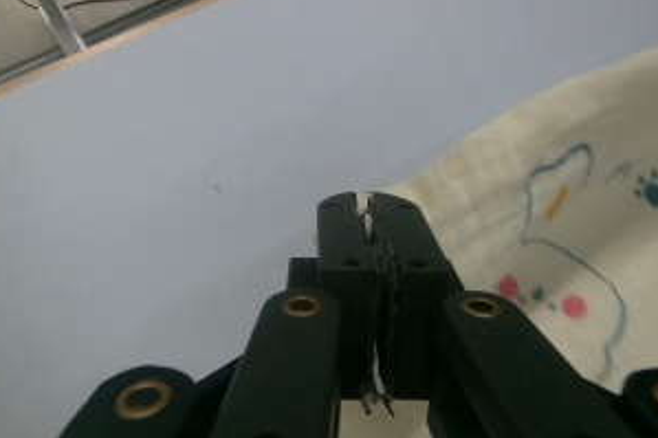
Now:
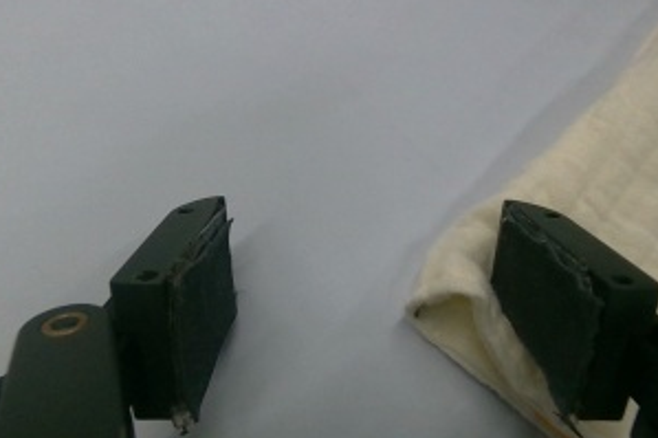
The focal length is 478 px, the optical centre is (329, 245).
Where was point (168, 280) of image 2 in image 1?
on the gripper
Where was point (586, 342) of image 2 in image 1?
on the gripper
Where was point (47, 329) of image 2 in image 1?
on the gripper
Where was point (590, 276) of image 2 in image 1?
on the gripper
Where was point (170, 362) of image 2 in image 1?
on the gripper
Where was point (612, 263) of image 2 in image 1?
on the gripper
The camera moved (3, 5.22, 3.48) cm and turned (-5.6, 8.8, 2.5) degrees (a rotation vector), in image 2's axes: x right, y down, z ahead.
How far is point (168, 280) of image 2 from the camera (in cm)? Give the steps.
Same point in image 1: it moves with the camera, so can't triangulate
Depth by eye ≈ 7.0 cm
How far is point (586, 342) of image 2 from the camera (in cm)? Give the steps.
Same point in image 1: it moves with the camera, so can't triangulate
Depth by eye ≈ 6.8 cm
